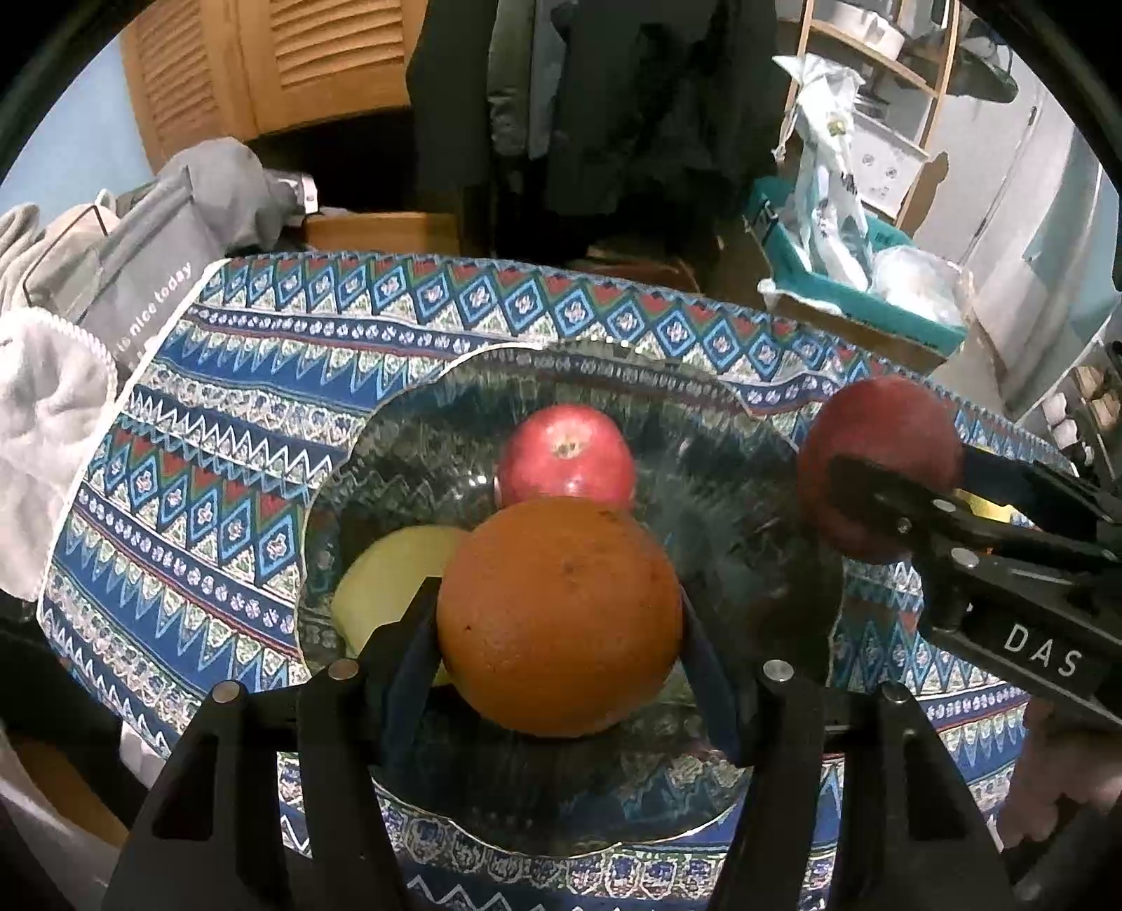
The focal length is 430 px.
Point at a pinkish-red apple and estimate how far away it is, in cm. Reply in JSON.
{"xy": [566, 450], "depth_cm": 18.7}
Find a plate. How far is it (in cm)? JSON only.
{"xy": [714, 491], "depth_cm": 22.4}
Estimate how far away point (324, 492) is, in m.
0.185
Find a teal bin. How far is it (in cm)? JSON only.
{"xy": [769, 194], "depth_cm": 47.4}
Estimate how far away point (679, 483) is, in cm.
22.9
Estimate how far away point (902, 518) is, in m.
0.088
